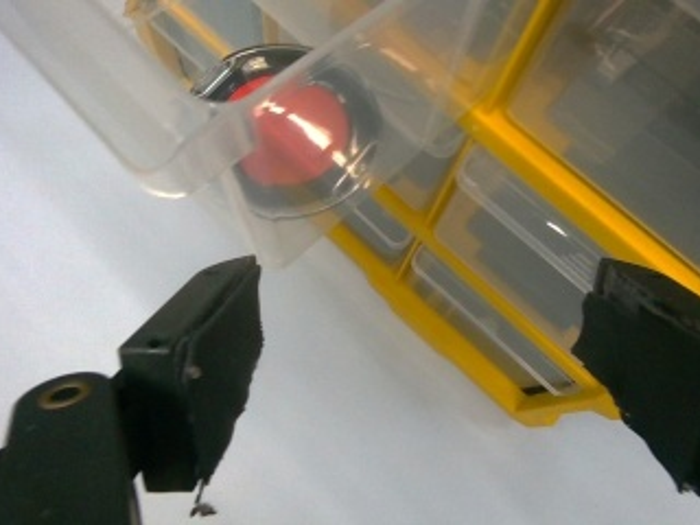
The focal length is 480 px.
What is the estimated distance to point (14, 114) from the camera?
39.8 cm

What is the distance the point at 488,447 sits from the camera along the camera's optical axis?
333 mm

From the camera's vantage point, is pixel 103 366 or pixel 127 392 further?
pixel 103 366

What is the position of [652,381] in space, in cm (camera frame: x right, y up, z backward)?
(5.1, -2.0, -7.7)

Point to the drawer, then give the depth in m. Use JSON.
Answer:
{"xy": [230, 112], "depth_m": 0.068}

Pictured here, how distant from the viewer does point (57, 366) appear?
33.2cm

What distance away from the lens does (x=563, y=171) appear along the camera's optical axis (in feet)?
0.531

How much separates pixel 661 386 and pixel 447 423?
0.918ft

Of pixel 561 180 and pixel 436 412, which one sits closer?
pixel 561 180

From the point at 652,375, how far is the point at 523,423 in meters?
0.271

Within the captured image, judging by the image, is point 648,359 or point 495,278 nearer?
point 648,359

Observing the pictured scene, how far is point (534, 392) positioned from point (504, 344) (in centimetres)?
7.1

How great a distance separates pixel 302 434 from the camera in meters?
0.329

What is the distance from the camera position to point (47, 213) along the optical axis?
37.1 cm

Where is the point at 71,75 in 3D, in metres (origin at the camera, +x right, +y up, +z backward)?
(-0.041, 0.028, -0.072)

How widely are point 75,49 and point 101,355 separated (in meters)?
0.311

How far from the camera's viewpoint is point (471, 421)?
0.339 meters

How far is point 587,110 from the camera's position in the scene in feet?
0.465
